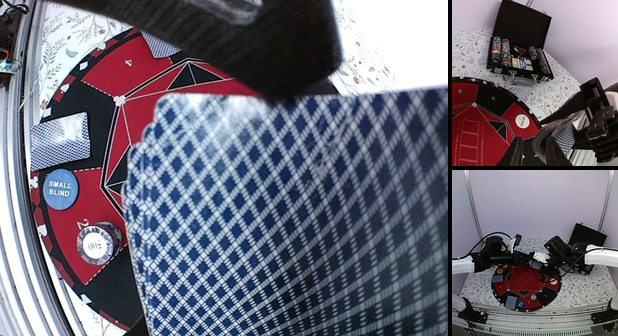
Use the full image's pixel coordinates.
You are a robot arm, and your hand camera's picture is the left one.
Prompt: Is point 365,27 more in the foreground than point 84,141? Answer in JSON.
Response: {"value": false}

Prompt: Which is further off, point 327,22 or point 29,156? Answer in JSON.
Response: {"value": "point 29,156"}

Prompt: If I'm looking through this camera, how far away is point 50,153 (m)? Answer in JSON.
Response: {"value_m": 0.238}

Prompt: Depth estimate for point 87,29, please. Measure in m. Answer in JSON.
Response: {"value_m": 0.295}

